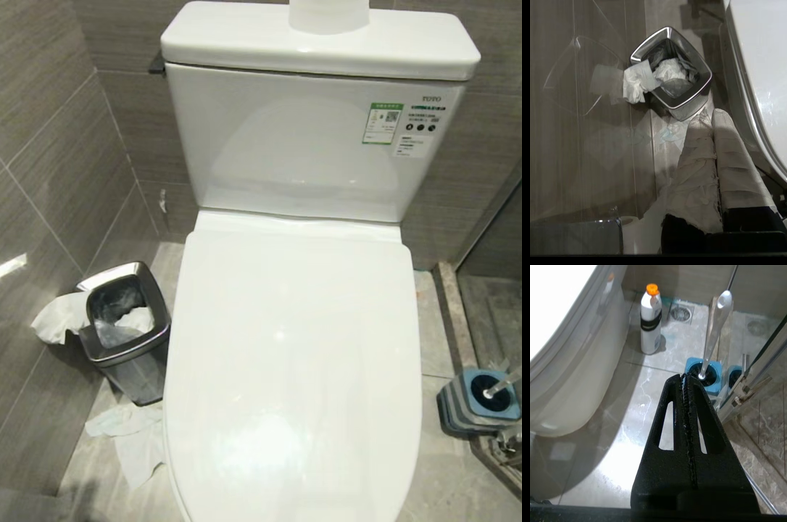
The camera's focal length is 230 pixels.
The z-distance from the camera to the steel waste bin @ (x=673, y=75) is 806 mm.
The z-distance from the camera to the point at (x=594, y=243) is 250 mm.
The z-distance from the camera to the point at (x=532, y=29) is 306 mm.
The z-distance from the camera to the point at (x=535, y=234) is 258 mm.
The z-distance from the camera to the point at (x=536, y=151) is 290 mm.
